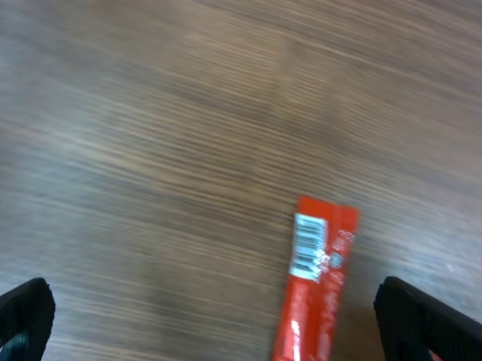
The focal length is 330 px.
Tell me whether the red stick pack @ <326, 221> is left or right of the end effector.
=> The answer is right.
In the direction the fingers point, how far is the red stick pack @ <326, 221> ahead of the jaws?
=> Roughly 7.9 cm.
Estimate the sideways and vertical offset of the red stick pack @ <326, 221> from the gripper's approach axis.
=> It's 6.0 cm to the right and 2.5 cm down.
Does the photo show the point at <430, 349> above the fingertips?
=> No.
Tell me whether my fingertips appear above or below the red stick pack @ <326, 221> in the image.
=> The fingertips appear below the red stick pack @ <326, 221> in the image.
